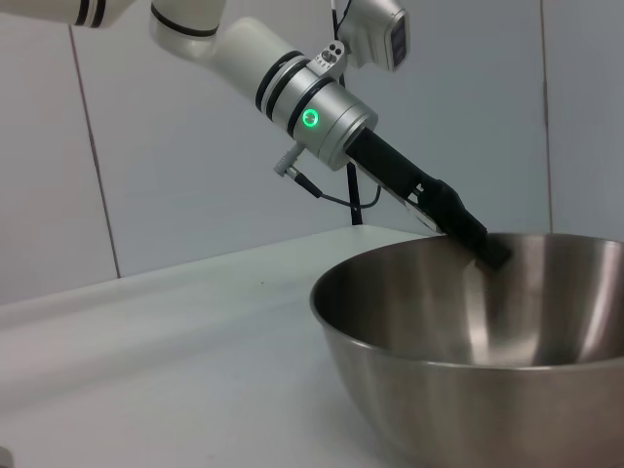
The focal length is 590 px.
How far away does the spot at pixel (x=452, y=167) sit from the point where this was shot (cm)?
83.7
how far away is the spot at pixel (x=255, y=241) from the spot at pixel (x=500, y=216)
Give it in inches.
17.3
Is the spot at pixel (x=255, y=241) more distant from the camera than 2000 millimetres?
no
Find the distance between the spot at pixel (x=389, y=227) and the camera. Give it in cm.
105.2
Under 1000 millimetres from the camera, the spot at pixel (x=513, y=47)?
yes
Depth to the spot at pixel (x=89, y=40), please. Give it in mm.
857
